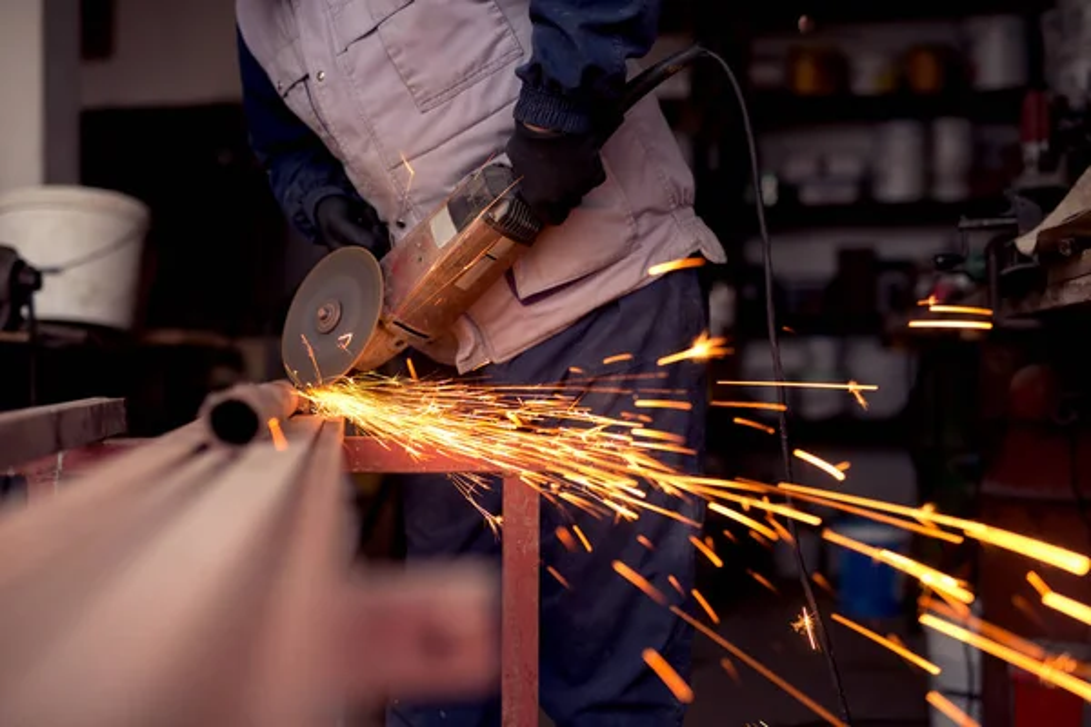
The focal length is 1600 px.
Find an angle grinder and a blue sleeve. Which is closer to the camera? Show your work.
Angle grinder: at (422, 271), depth ≈ 212.9 cm
Blue sleeve: at (288, 149), depth ≈ 259.8 cm
Compare the depths: 212.9 < 259.8
Closer: angle grinder
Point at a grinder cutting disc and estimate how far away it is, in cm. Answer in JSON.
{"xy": [331, 317], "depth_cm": 219.5}
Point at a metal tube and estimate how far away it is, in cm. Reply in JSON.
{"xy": [248, 411], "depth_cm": 176.5}
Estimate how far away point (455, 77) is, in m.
2.194
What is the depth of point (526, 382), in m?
2.253
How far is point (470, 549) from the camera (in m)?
2.381
